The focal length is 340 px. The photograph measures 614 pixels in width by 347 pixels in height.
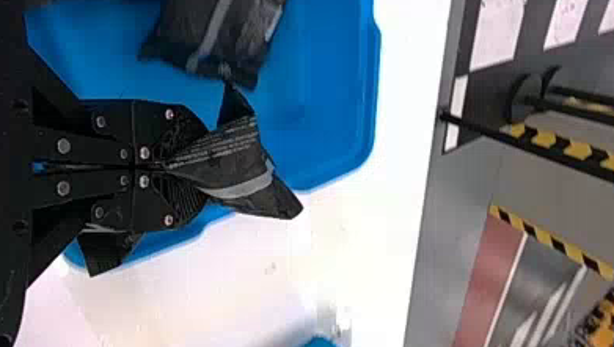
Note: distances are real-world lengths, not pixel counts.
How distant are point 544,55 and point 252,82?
2443 millimetres

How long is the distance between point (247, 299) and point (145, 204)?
11.55 inches

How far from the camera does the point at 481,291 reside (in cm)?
329.7

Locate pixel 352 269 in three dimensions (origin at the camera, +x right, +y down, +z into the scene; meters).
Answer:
(0.067, 0.141, 0.500)

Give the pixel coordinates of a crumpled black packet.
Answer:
(241,164)

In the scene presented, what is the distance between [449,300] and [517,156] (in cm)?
144.4

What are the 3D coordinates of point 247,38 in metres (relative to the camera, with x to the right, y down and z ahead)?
(-0.043, -0.098, 0.246)

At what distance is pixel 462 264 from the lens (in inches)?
108.50

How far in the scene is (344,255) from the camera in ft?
1.55

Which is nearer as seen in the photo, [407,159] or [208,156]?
[208,156]

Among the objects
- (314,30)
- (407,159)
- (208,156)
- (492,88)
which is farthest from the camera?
(492,88)

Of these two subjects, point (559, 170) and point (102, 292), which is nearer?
point (102, 292)

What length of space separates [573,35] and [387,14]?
258.6 centimetres

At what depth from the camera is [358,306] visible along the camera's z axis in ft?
1.82

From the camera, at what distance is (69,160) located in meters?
0.12

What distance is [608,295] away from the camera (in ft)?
28.00

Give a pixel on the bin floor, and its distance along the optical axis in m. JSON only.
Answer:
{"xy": [314, 90], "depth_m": 0.312}

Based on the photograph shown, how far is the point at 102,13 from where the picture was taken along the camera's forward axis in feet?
0.72

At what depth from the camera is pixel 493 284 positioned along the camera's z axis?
344.2 centimetres
